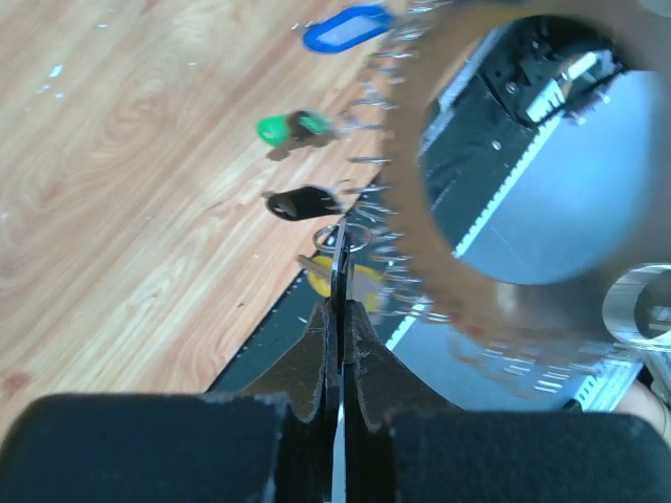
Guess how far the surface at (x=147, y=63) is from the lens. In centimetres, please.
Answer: 28.8 centimeters
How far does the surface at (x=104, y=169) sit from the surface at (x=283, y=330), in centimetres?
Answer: 18.1 centimeters
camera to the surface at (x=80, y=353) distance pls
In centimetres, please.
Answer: 30.9 centimeters
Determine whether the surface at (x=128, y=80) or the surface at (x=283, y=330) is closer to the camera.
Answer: The surface at (x=128, y=80)
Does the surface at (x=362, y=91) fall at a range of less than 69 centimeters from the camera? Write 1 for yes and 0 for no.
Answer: 1
